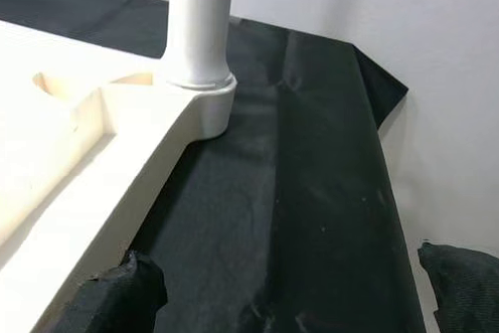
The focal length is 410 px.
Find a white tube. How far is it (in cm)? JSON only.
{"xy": [194, 60], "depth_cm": 27.3}
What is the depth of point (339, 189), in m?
0.266
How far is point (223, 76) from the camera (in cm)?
29.0
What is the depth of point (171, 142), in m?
0.249
